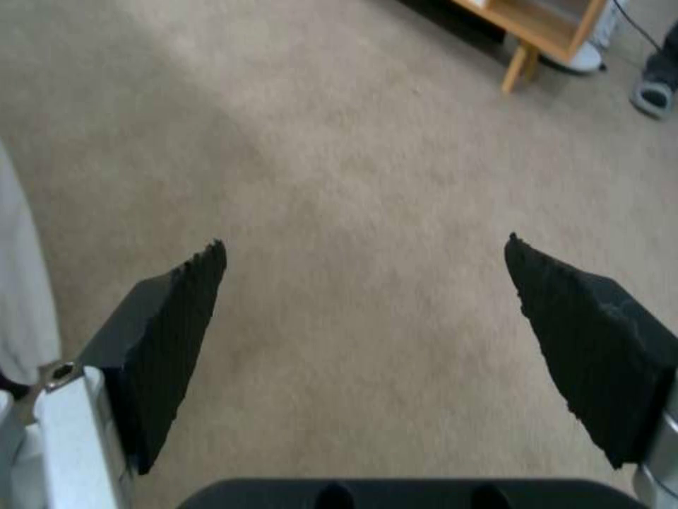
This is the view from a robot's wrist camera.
Looking through the camera, the spot at pixel (636, 124) is about 121.5 centimeters away.
The segment joining the spot at pixel (636, 124) and the spot at pixel (451, 204) has a length of 92.9 centimeters.
The actual distance between the spot at pixel (260, 355) and the spot at pixel (420, 247) is close to 36.7 centimeters.
Checking the spot at pixel (237, 345) against the spot at pixel (556, 25), the farther from the camera turns out to be the spot at pixel (556, 25).
In camera coordinates, the spot at pixel (420, 247) has a depth of 71.8 centimeters.
The spot at pixel (451, 204) is more remote from the camera than the spot at pixel (260, 355) by 26.8 centimeters.
The spot at pixel (83, 286) is at a depth of 55.7 centimeters.
